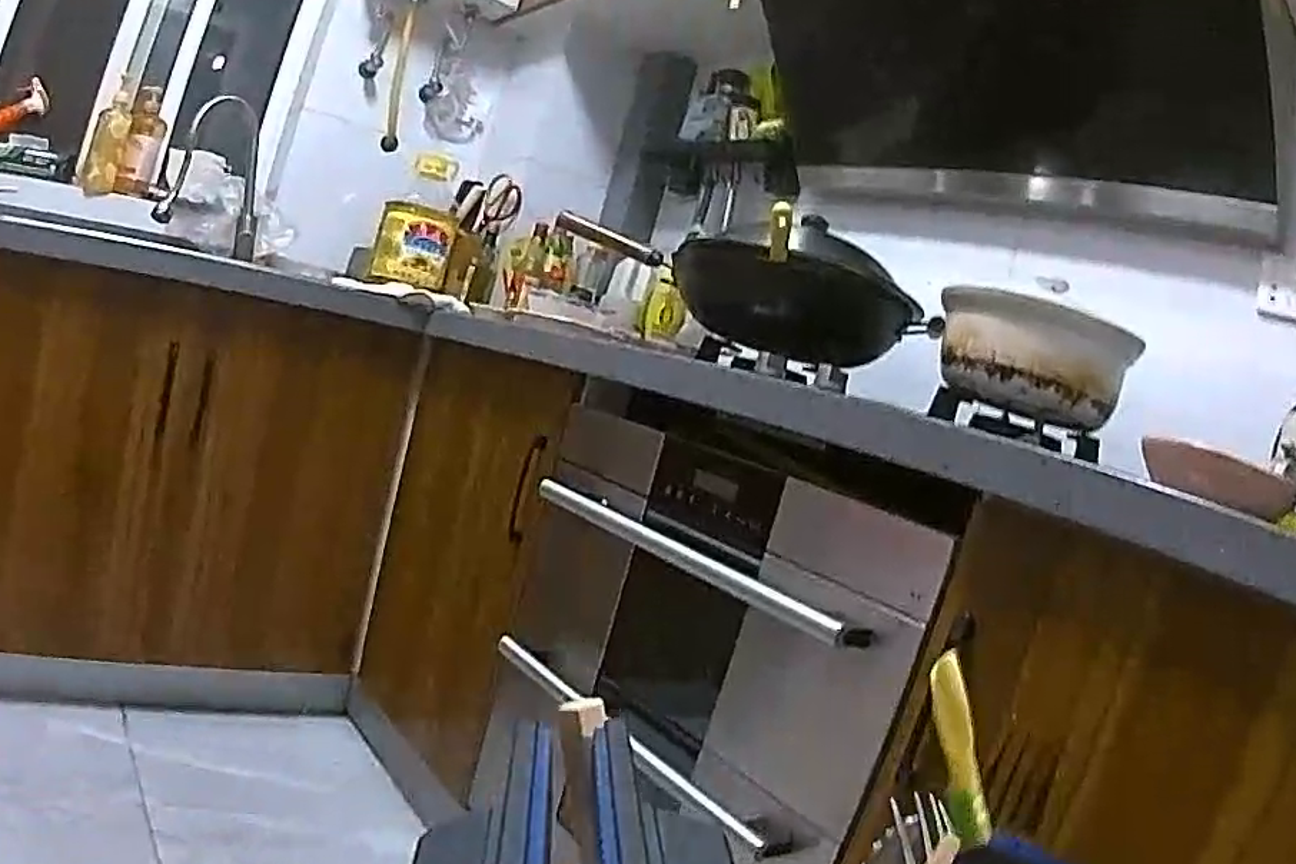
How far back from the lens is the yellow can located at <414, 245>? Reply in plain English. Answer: The yellow can located at <414, 245> lies at roughly 66.3 inches from the camera.
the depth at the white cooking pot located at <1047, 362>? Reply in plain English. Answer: The white cooking pot located at <1047, 362> lies at roughly 31.2 inches from the camera.
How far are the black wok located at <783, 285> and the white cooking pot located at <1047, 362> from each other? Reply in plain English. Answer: The actual distance between the black wok located at <783, 285> and the white cooking pot located at <1047, 362> is close to 14.8 inches.
